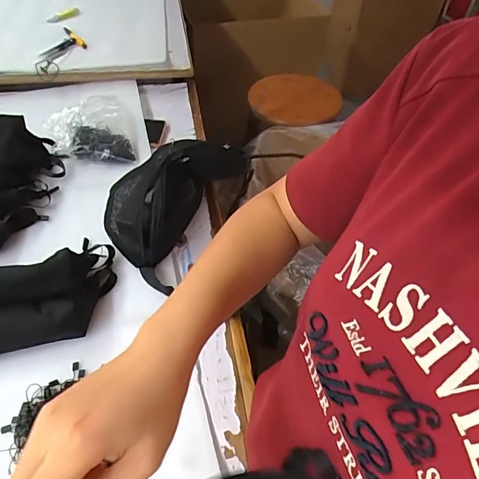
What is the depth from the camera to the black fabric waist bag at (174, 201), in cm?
62.5
